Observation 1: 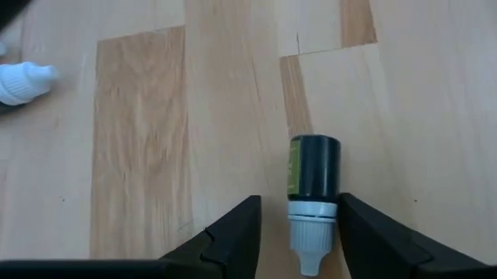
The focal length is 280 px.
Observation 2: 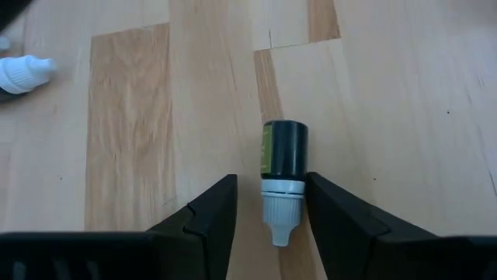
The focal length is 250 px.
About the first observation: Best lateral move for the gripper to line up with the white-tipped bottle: left.
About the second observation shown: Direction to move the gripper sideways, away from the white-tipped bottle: right.
